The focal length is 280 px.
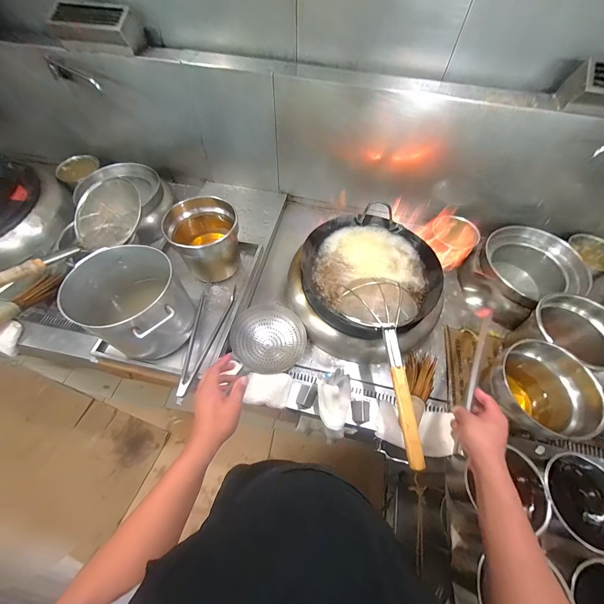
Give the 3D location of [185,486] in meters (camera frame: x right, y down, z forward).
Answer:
(-0.183, 0.289, 0.436)

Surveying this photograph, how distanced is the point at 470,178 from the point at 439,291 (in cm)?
48.3

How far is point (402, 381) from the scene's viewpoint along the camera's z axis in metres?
0.693

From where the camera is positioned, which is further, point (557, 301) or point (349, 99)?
point (349, 99)

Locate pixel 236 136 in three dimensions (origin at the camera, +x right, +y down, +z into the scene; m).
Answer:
(-0.294, -0.736, 1.240)

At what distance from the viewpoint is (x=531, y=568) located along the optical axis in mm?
358

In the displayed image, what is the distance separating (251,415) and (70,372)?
3.394 feet

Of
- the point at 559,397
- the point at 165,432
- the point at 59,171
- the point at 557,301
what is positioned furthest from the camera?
the point at 165,432

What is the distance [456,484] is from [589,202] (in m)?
1.123

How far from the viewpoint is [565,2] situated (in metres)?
0.728

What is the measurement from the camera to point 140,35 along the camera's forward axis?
3.035 feet

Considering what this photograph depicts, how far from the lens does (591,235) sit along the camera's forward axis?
3.449 feet

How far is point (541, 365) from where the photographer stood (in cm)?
75.6

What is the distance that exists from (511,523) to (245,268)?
3.036 ft

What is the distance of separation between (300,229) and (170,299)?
0.627m

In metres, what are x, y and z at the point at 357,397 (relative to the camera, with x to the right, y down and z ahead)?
(0.160, 0.277, 0.804)

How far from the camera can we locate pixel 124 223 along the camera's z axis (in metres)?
0.998

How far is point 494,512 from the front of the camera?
16.34 inches

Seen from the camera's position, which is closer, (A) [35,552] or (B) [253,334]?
(B) [253,334]

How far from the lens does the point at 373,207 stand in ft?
3.193

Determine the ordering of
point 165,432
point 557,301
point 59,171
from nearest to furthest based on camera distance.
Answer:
point 557,301, point 59,171, point 165,432

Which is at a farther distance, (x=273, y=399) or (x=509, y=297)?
(x=509, y=297)

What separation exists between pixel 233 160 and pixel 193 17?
0.551 metres
